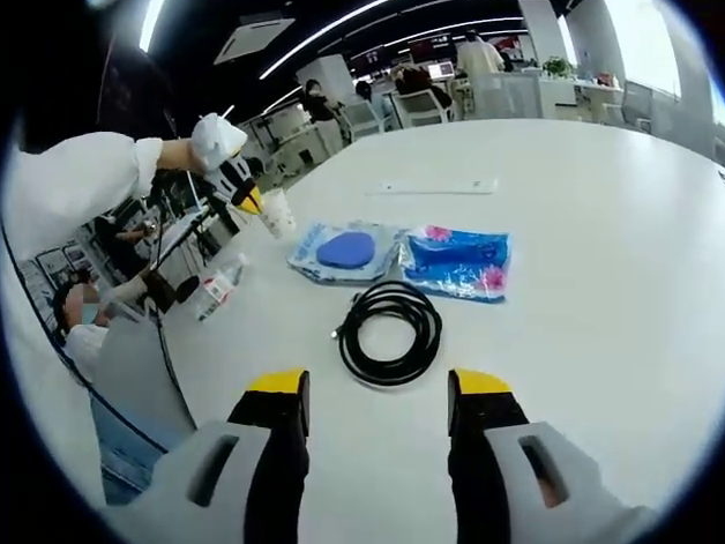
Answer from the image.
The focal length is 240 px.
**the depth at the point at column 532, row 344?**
about 18.0 cm

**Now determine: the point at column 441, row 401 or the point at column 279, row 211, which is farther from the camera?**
the point at column 279, row 211

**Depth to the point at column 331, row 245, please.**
about 41.4 cm

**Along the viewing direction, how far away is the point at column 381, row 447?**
about 17.3 cm

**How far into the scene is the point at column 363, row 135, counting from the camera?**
about 278.1 cm

